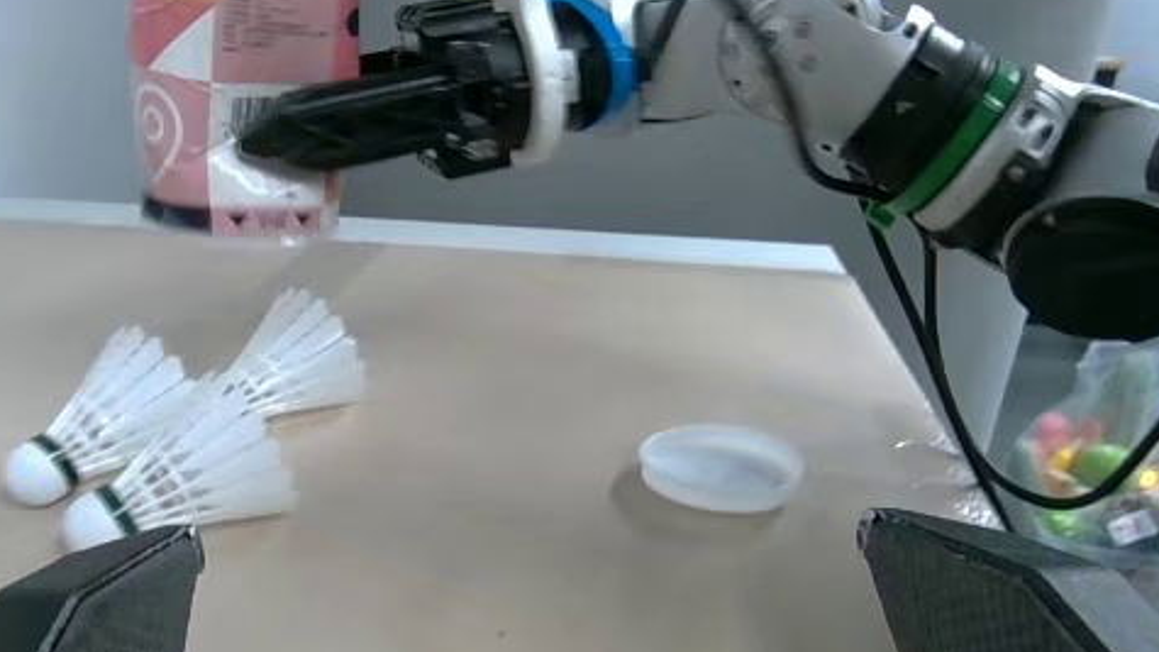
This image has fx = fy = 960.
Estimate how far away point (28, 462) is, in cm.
35.3
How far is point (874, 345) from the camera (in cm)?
54.5
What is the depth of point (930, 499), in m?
0.38
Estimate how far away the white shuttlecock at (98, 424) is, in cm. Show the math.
Actual size ≈ 7.8 cm
Endpoints: (31, 504), (163, 350)
Size in the image = √((163 - 31)² + (504 - 350)²) = 203 px
Distance = focal length × actual size / size in the image = 960 × 7.8 / 203 = 36.9 cm
